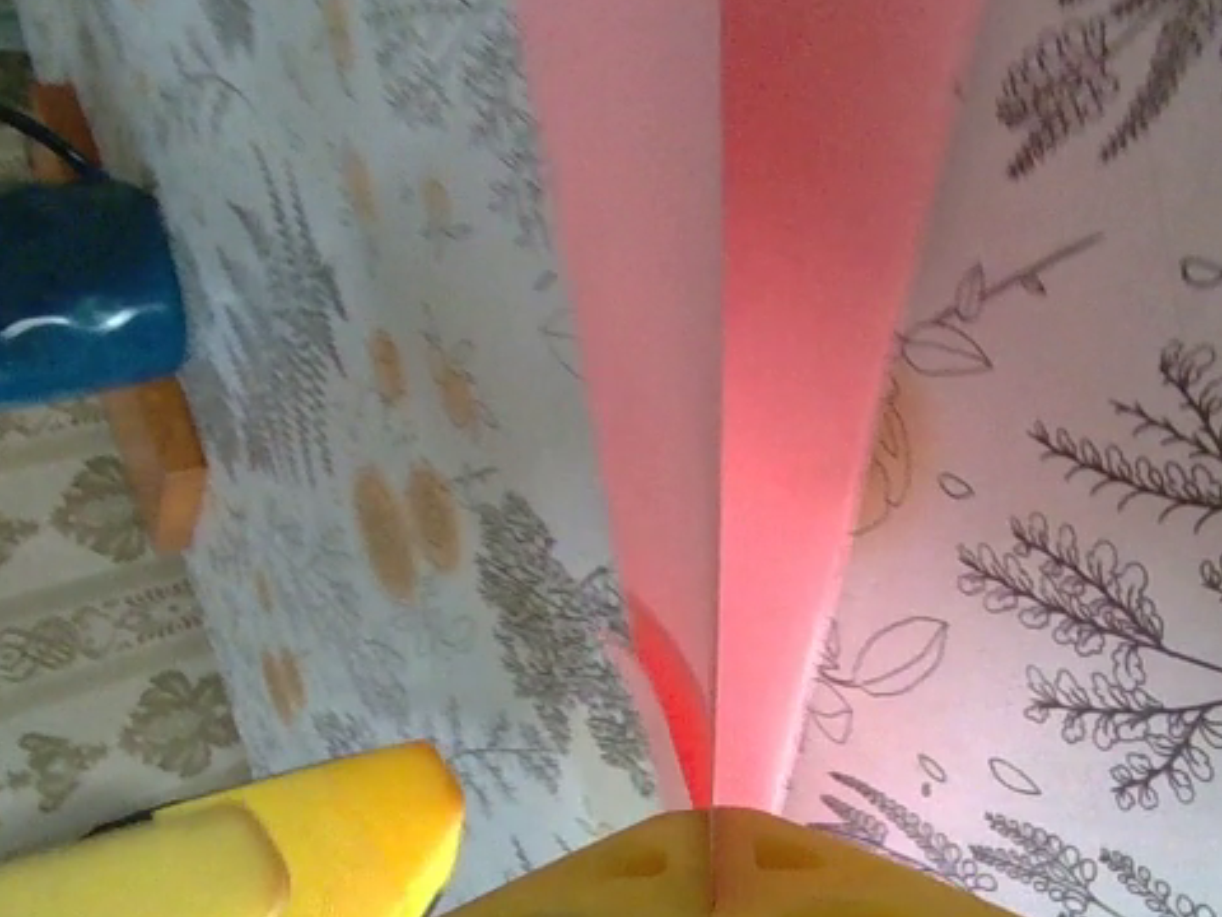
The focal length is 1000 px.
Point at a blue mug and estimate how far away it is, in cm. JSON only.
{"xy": [47, 286], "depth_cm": 36.9}
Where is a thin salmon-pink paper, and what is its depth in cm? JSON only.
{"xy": [759, 31], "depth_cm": 11.7}
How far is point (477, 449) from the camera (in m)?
0.22
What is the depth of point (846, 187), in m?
0.12
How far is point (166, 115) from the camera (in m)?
0.36
